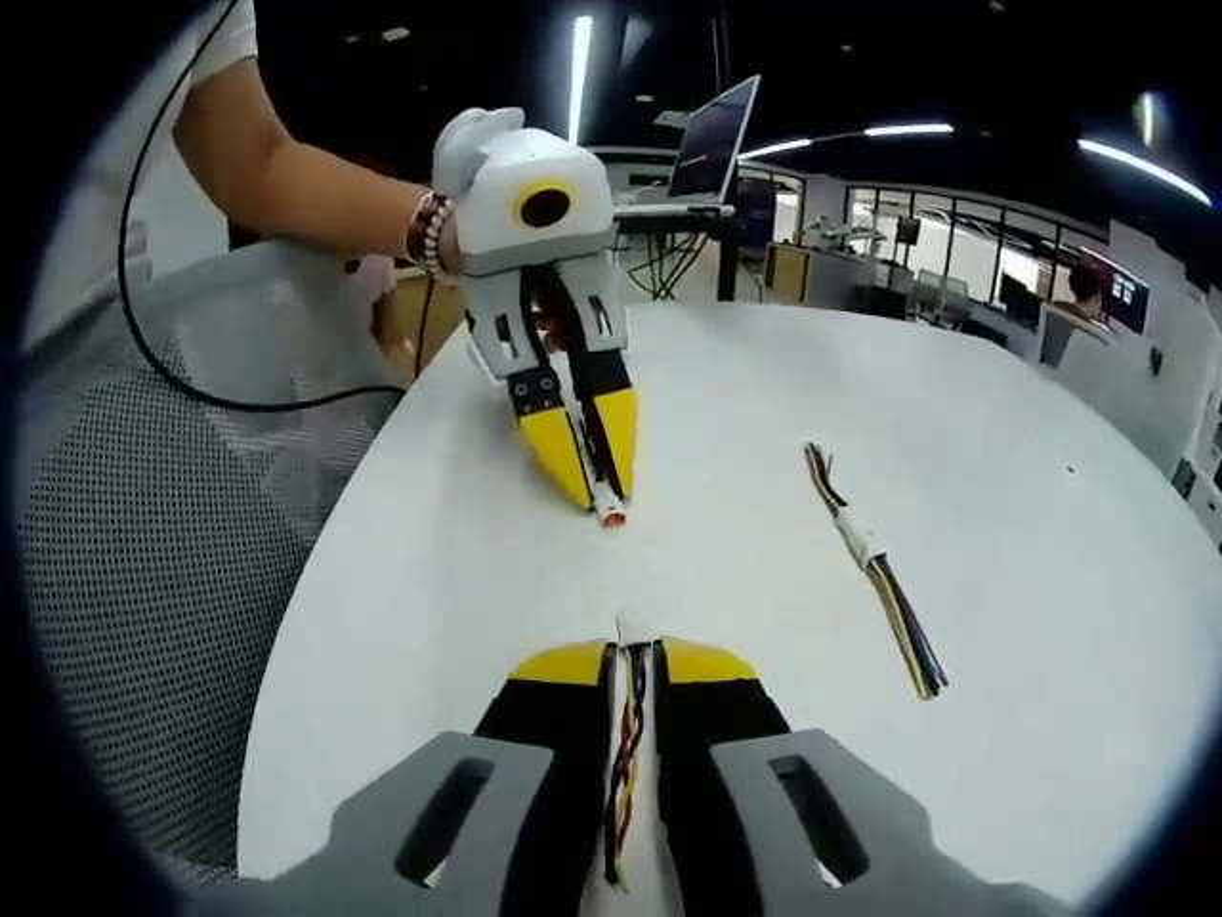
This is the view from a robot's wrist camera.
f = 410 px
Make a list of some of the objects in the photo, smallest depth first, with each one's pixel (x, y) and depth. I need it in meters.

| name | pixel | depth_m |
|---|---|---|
| multicolored wire bundle | [928, 679] | 0.101 |
| laptop | [711, 144] | 0.527 |
| gray mesh chair | [925, 297] | 3.988 |

